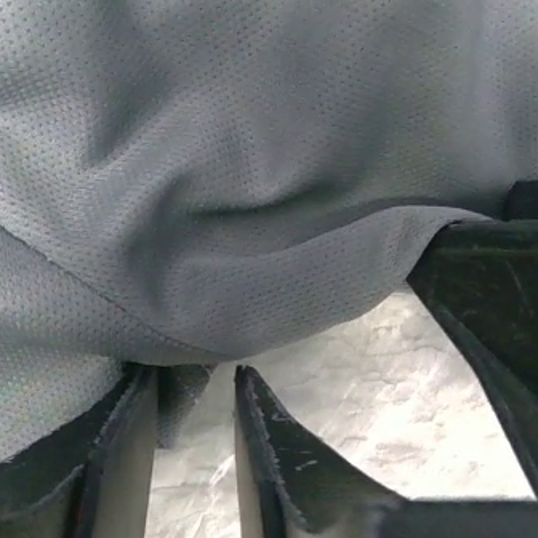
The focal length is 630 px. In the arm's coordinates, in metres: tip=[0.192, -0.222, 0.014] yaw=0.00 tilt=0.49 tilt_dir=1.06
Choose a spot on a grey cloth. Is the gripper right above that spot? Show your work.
Grey cloth: at (28, 151)
Going straight down, the gripper lands at: (194, 373)
Gap right in the image: about -0.031 m
Gap up in the image: about 0.056 m
Image right, in the arm's axes = (cos(yaw), sin(yaw)) = (cos(0.00), sin(0.00)) = (1.000, 0.000)
Image up, in the arm's axes = (-sin(yaw), cos(yaw)) = (0.000, 1.000)
Move = gap right * image right + gap up * image up = -0.031 * (1.000, 0.000) + 0.056 * (0.000, 1.000) = (-0.031, 0.056) m
New position = tip + move = (0.192, -0.222) + (-0.031, 0.056) = (0.161, -0.166) m
Distance to move = sqrt((-0.031)^2 + 0.056^2) = 0.064 m
Lined up (within 0.02 m)? 0.064 >= 0.02, so no
